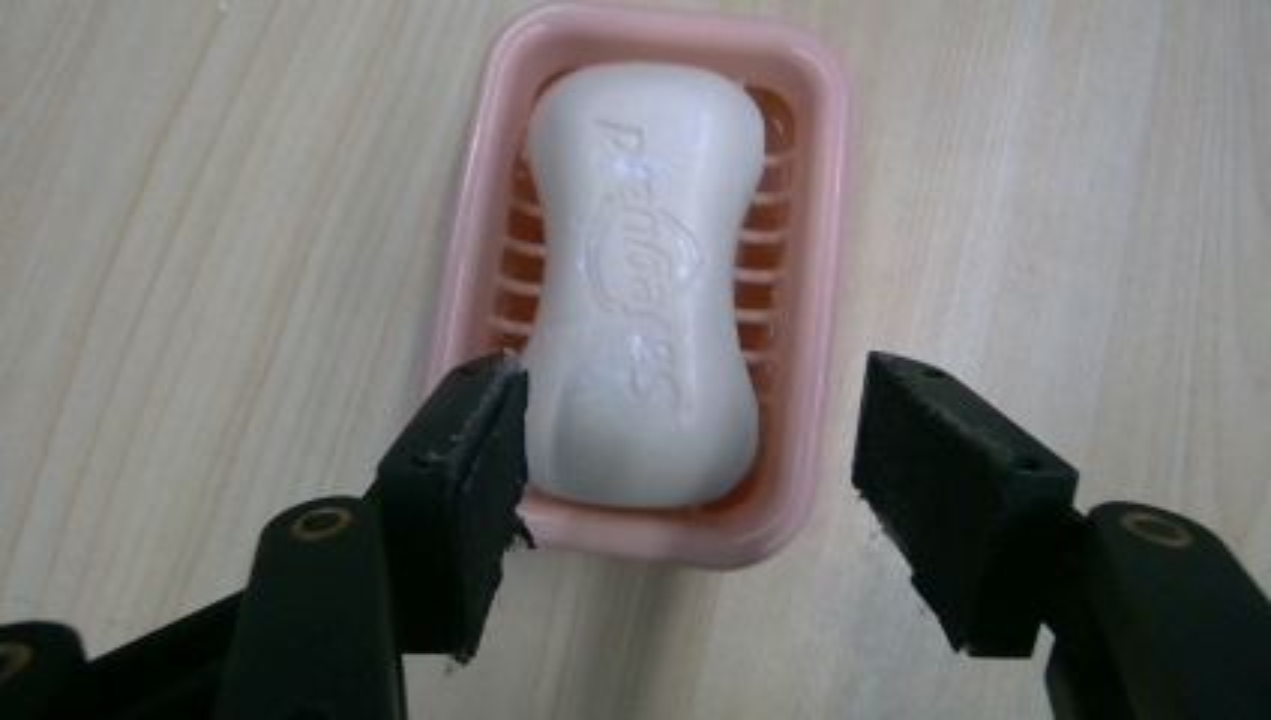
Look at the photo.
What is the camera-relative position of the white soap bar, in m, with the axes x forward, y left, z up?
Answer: [0.127, -0.002, 0.045]
